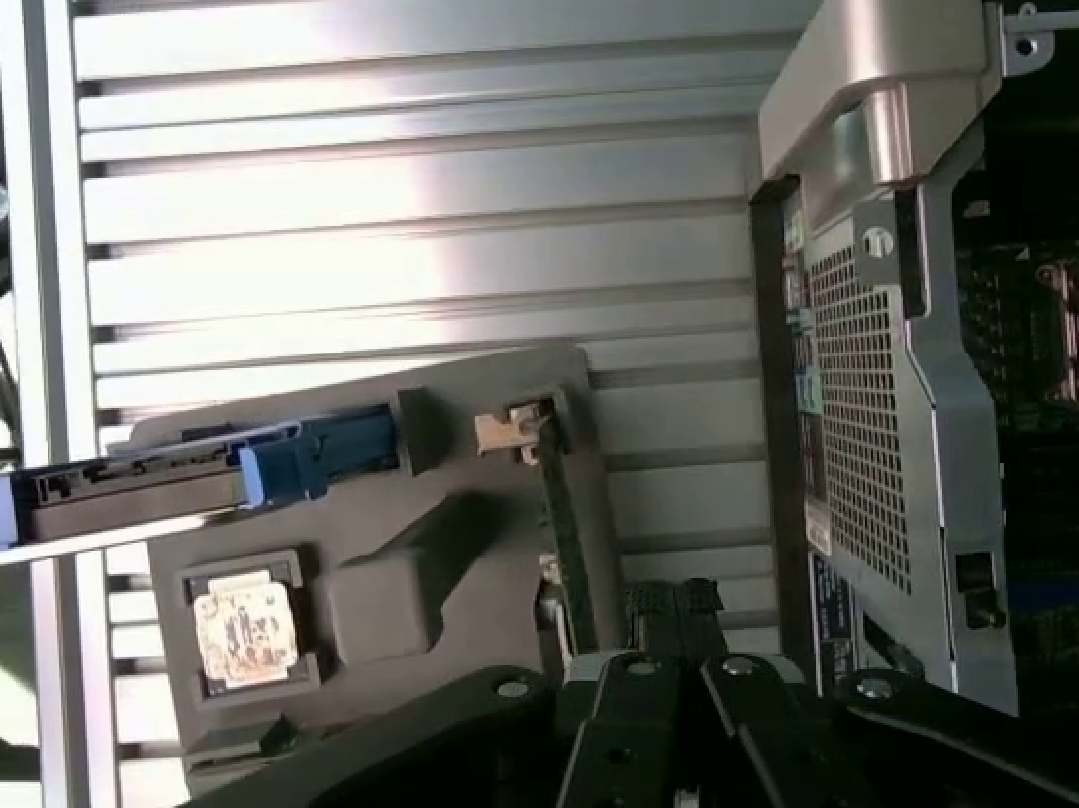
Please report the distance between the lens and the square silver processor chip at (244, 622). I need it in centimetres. Looks like 34.8 centimetres.
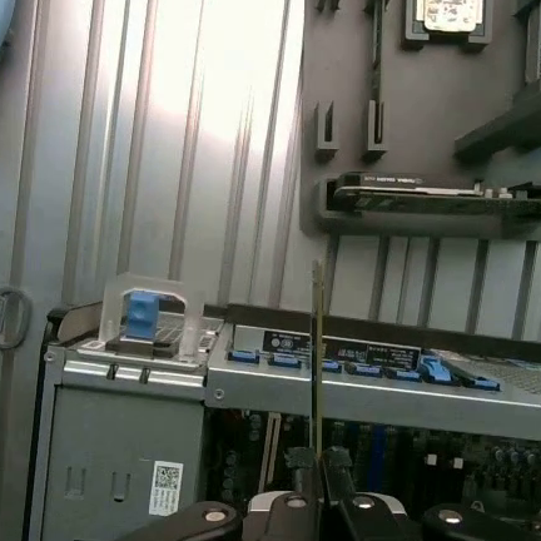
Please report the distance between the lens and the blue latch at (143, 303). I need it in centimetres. Looks like 21.9 centimetres.
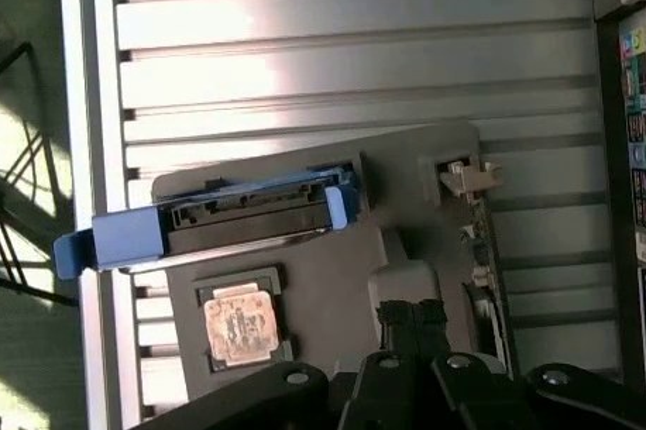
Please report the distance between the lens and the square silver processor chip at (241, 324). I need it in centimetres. Looks like 35.0 centimetres.
